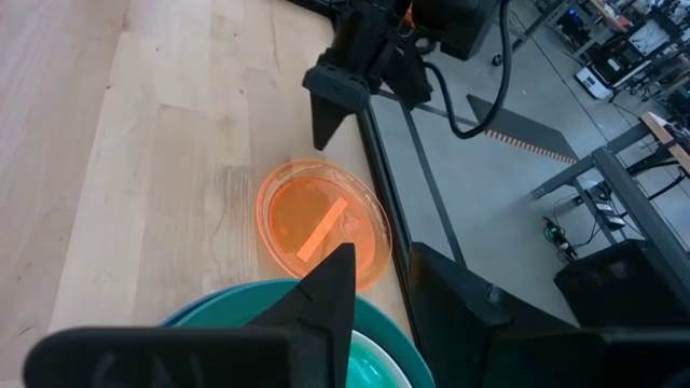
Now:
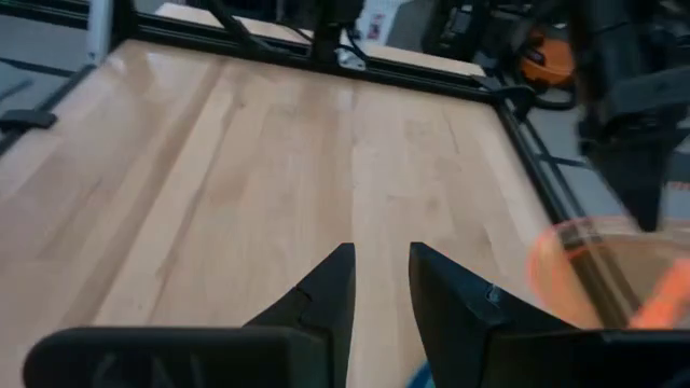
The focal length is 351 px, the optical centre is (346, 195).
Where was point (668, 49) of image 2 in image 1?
moved
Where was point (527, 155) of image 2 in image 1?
hidden
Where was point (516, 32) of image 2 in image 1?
out of view
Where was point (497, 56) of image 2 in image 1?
out of view
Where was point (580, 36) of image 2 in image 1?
moved
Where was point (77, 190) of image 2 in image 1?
out of view
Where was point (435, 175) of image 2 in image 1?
[239, 87]
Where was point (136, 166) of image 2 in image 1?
out of view
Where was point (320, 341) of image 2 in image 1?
on the gripper
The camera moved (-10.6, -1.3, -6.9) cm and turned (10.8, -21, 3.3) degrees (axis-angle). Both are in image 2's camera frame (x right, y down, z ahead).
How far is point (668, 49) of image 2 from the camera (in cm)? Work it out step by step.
Match in image 1: it moved, so can't triangulate
Depth by eye ≈ 25.1 cm
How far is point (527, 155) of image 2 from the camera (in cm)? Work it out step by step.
Match in image 1: hidden, so can't triangulate
Depth by eye ≈ 59.8 cm
